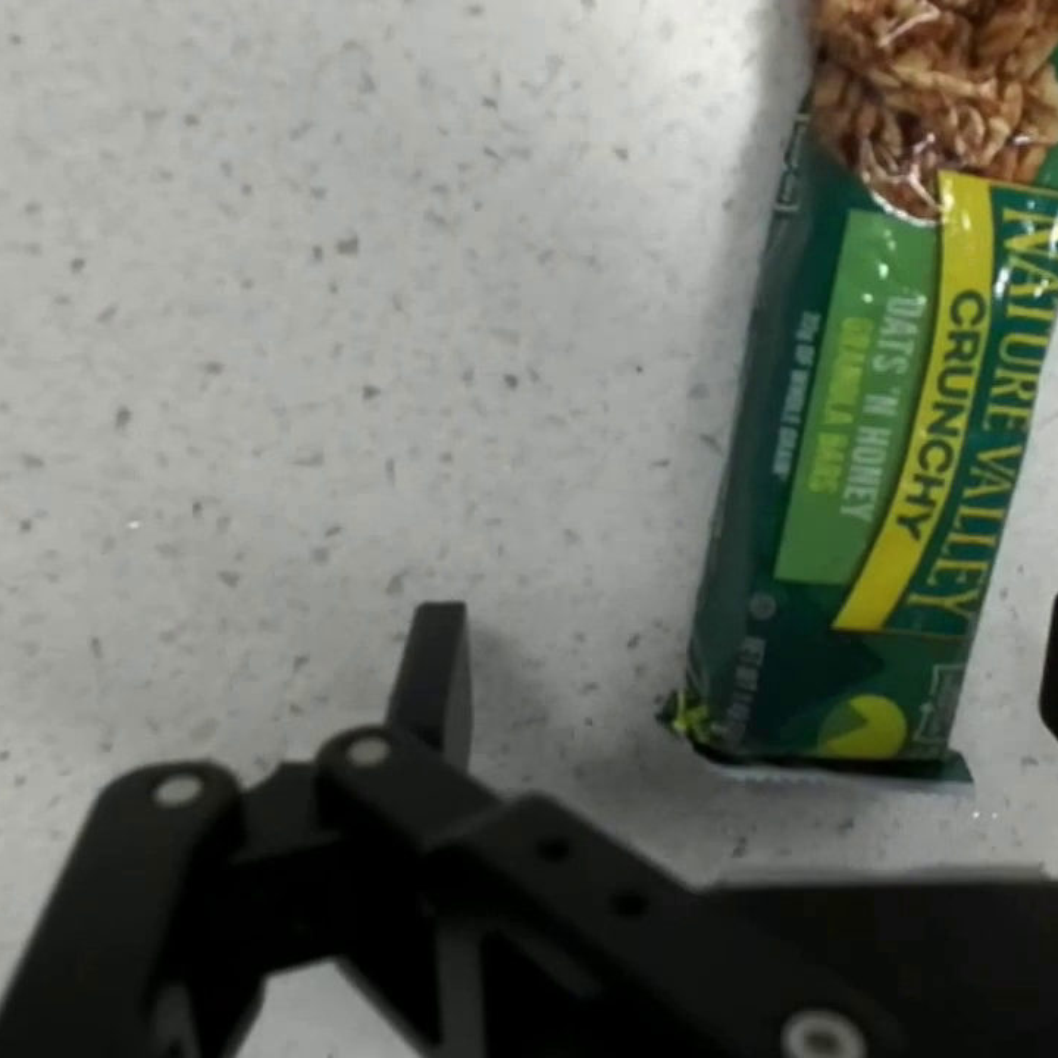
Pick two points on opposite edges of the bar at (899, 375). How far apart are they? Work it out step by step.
Real size ≈ 4.3 cm
Edges: (744, 343), (1034, 403)
Size in pixels = √((1034 − 744)² + (403 − 343)²) = 296 px
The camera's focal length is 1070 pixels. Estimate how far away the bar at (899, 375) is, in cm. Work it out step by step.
Depth = focal length × real size ÷ size in pixels = 1070 × 4.3 ÷ 296 = 15.5 cm
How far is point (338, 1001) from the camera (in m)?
0.19
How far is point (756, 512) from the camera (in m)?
0.16
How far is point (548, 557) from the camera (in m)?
0.17
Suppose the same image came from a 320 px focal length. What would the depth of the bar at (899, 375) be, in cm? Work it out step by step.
Depth = focal length × real size ÷ size in pixels = 320 × 4.3 ÷ 296 = 4.6 cm
